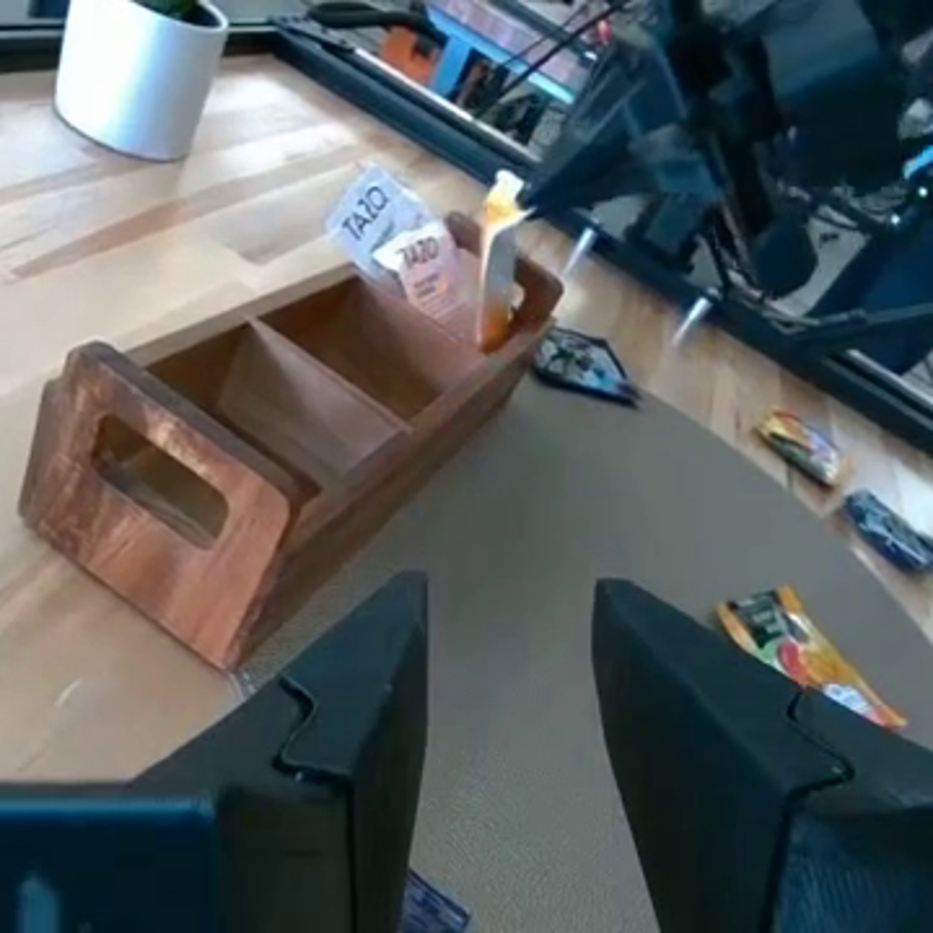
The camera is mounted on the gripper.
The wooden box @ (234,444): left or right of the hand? left
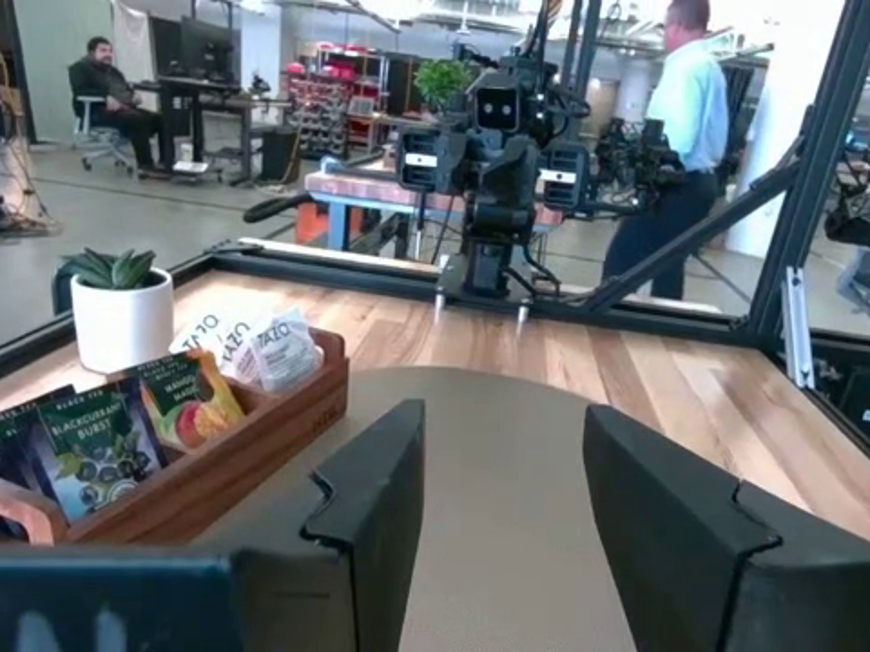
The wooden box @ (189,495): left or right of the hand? left
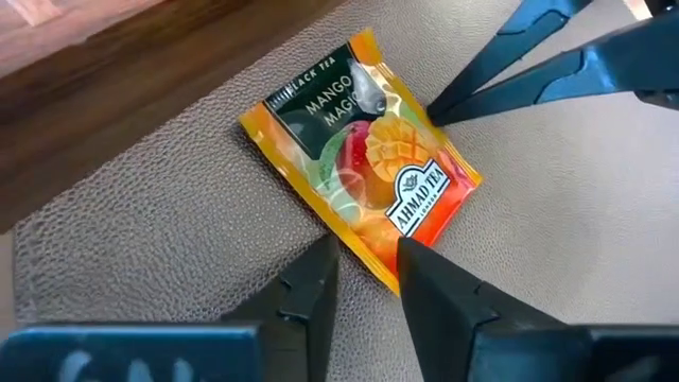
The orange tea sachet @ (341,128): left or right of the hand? left
